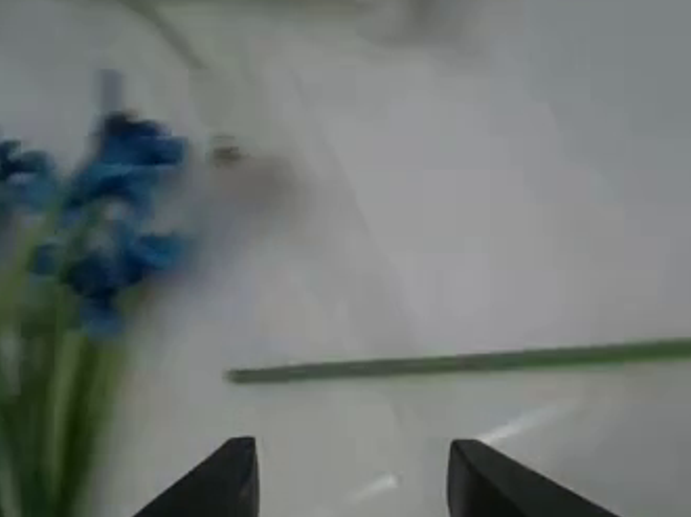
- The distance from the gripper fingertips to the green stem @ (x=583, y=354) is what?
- Roughly 9.5 centimetres.
